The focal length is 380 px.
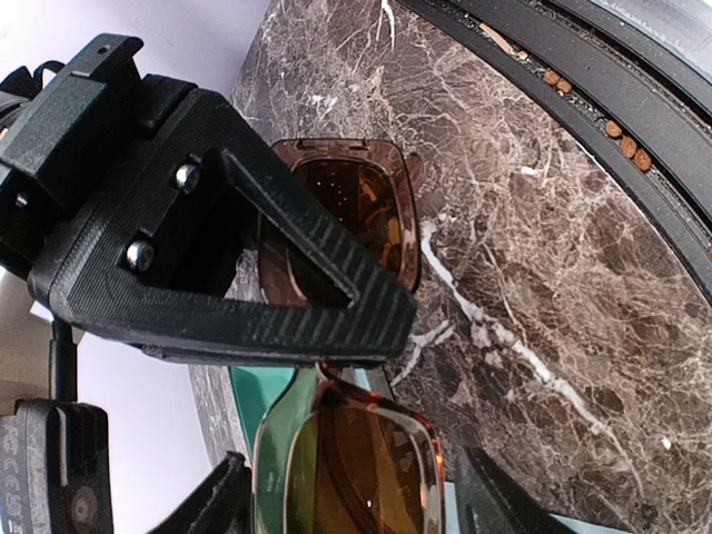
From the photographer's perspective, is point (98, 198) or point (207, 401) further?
point (207, 401)

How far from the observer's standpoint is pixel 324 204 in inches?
4.68

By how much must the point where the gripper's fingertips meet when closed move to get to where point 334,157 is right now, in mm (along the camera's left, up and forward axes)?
(6, 90, 28)

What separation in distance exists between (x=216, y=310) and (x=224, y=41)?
580mm

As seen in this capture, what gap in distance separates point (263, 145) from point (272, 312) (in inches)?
1.57

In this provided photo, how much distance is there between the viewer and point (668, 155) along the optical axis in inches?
4.14

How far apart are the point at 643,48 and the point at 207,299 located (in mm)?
182

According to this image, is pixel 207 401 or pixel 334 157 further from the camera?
pixel 207 401

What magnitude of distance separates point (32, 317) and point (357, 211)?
106mm

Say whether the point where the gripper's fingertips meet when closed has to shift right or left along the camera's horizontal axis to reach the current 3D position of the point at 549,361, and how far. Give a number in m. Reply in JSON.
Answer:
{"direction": "right", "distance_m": 0.087}

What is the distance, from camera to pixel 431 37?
0.671ft

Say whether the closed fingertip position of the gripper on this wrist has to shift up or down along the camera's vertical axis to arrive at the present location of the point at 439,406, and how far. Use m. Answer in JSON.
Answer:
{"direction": "down", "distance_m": 0.023}

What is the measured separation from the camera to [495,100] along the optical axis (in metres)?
0.17

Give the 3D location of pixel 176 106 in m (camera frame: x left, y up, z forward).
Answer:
(0.043, 0.041, 0.085)

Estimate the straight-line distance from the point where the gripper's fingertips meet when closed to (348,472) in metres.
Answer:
0.01

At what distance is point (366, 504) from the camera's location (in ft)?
0.26

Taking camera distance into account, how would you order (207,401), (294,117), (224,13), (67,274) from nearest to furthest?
(67,274)
(294,117)
(224,13)
(207,401)

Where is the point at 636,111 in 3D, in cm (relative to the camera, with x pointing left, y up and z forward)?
(-11.7, 6.3, 11.4)

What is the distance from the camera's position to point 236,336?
76mm

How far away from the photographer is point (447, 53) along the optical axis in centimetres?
19.5

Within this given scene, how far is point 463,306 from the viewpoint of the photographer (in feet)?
0.62

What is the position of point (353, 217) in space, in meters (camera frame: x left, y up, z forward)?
(-0.002, 0.016, 0.119)

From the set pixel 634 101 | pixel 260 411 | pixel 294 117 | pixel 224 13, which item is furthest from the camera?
pixel 224 13

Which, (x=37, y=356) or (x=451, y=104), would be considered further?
(x=451, y=104)

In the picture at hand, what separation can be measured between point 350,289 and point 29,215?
0.08m

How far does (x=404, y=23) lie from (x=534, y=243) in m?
0.18

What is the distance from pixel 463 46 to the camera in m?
0.18
